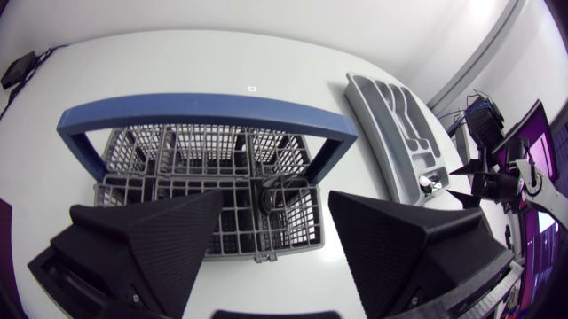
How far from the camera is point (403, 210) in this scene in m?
0.061

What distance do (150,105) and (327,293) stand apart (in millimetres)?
327

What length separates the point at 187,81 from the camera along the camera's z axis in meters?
0.384

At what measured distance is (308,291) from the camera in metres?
0.237

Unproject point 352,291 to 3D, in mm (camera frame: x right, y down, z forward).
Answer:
(127, 243, 247)

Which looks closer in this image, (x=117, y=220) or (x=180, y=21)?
(x=117, y=220)

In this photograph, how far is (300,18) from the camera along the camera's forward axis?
21.55 inches

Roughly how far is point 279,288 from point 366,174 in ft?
0.899

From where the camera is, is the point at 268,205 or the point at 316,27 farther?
the point at 316,27

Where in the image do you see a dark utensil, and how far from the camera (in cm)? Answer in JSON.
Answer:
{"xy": [268, 198], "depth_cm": 17.5}

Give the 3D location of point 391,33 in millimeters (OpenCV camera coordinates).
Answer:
(456, -437, 604)

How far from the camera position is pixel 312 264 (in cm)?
26.2

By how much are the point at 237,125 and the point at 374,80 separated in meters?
0.518

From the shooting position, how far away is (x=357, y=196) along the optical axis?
0.088 metres

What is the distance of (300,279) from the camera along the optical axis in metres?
0.245

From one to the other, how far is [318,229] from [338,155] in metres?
0.078

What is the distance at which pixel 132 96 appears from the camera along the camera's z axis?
0.086 metres

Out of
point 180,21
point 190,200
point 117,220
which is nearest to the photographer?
point 117,220
